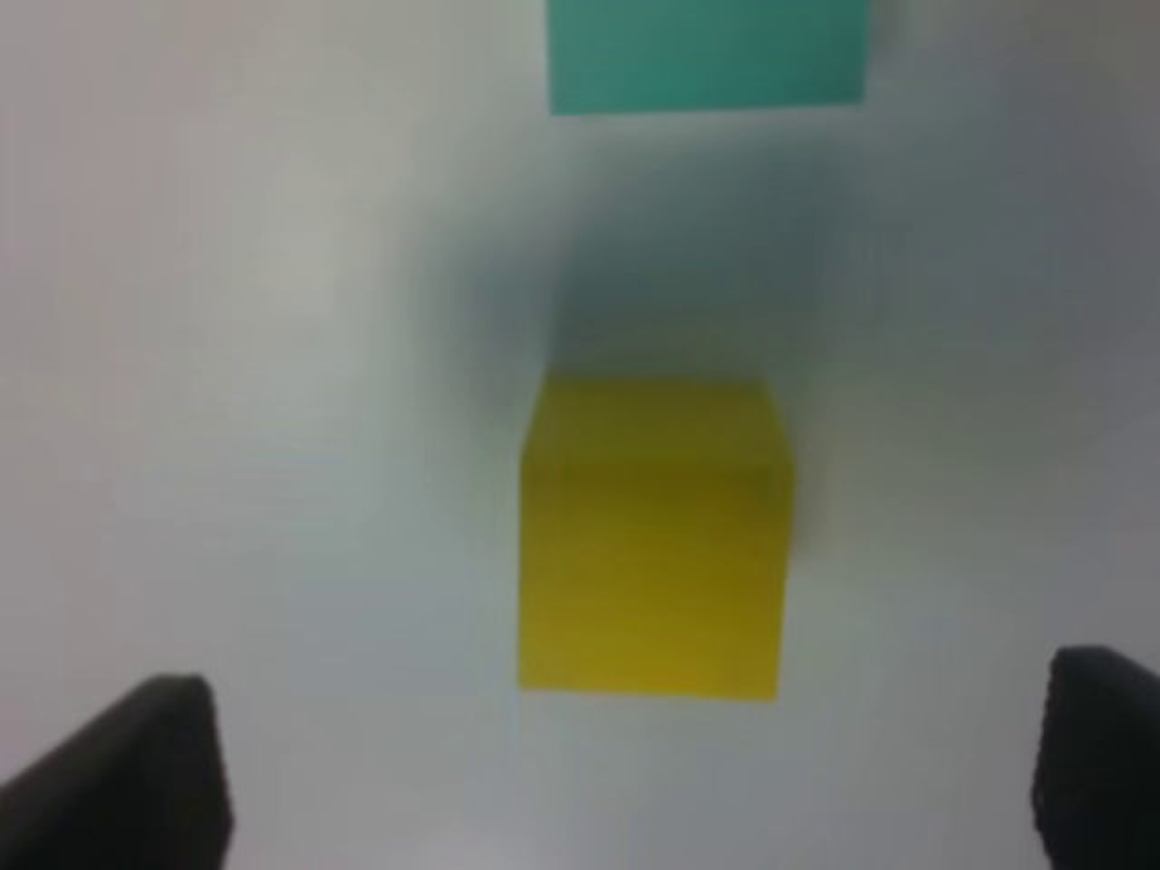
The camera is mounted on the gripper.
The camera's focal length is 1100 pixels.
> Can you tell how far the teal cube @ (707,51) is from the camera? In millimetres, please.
Roughly 141 millimetres from the viewpoint.
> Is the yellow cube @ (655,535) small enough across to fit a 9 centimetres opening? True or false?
True.
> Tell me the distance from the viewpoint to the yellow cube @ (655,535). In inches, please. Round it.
6 inches or so.
